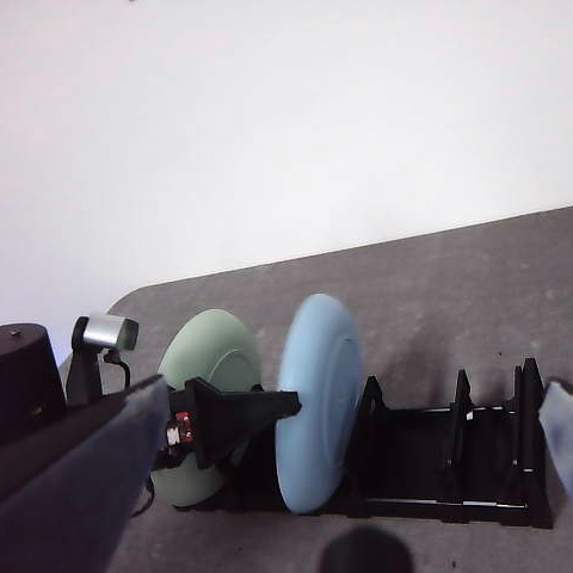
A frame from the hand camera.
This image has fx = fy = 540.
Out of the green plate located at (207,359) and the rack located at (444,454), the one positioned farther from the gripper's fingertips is the green plate.
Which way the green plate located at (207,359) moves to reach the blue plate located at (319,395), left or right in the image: right.
